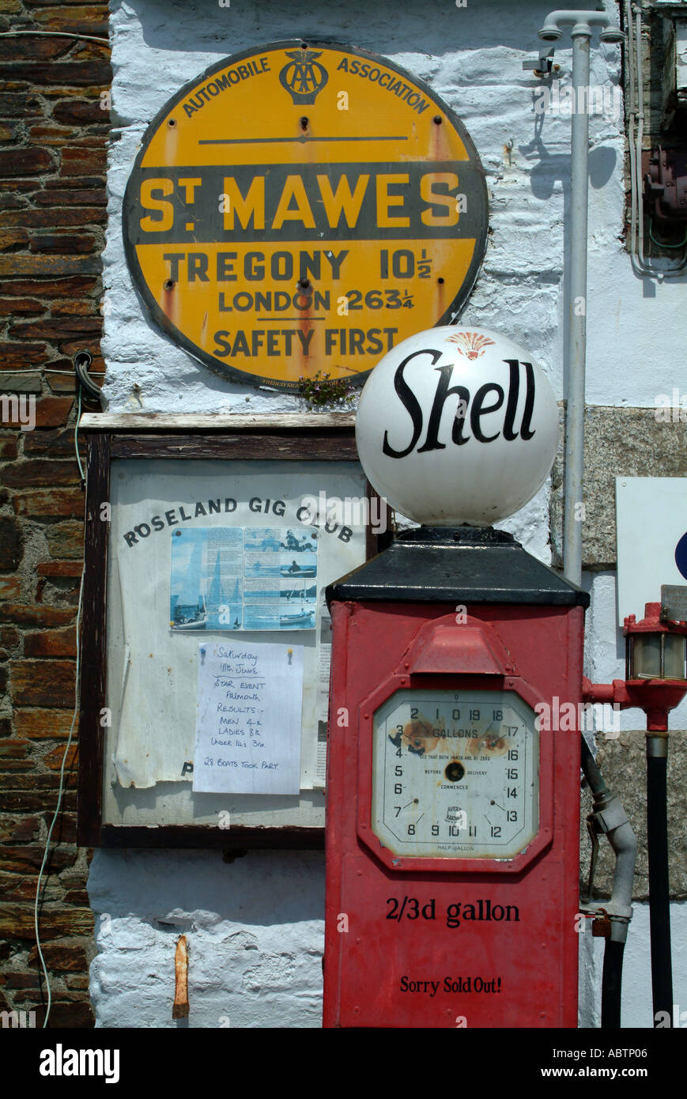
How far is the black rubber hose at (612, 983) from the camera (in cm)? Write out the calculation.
Endpoints: (614, 941), (609, 1028)
Physical size ~ 20.3 cm
Size in the image = sqrt((614 - 609)**2 + (1028 - 941)**2) = 87 px
Focal length ~ 1030 px
Distance from the camera = focal length * physical size / size in the image = 1030 * 20.3 / 87 = 240.3 cm
